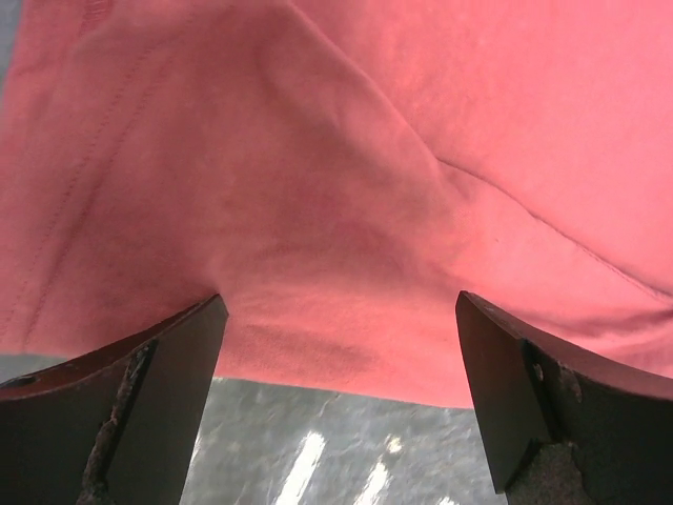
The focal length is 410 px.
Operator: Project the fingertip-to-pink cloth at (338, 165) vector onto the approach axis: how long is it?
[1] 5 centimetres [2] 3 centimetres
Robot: [1]
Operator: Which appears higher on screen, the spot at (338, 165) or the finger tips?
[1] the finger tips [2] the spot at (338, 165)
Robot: [2]
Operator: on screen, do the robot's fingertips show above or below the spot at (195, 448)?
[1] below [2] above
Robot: [2]
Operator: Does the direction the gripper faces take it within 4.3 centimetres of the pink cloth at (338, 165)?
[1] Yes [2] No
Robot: [1]
